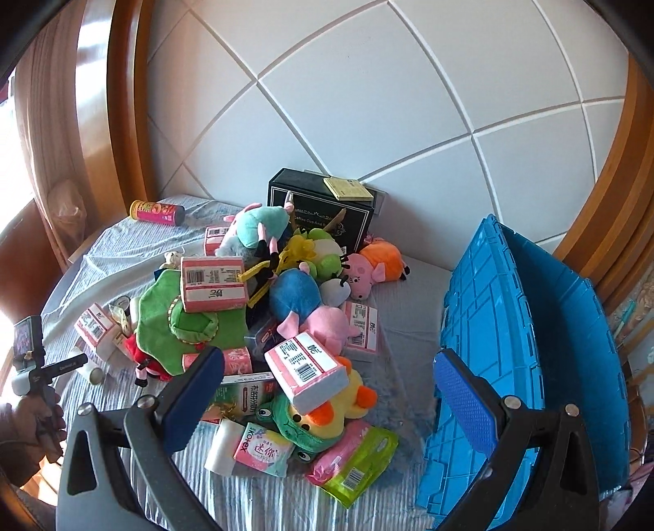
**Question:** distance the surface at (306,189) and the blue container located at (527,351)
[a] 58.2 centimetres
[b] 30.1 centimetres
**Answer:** a

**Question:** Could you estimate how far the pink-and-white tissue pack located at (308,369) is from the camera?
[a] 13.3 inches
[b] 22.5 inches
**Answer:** a

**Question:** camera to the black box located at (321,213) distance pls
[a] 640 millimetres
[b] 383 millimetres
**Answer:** a

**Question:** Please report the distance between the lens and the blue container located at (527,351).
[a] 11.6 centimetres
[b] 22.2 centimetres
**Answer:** b

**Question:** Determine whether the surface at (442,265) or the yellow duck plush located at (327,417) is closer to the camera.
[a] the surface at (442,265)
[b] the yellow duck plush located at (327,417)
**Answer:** b

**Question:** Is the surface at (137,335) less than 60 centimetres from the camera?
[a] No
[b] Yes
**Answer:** b

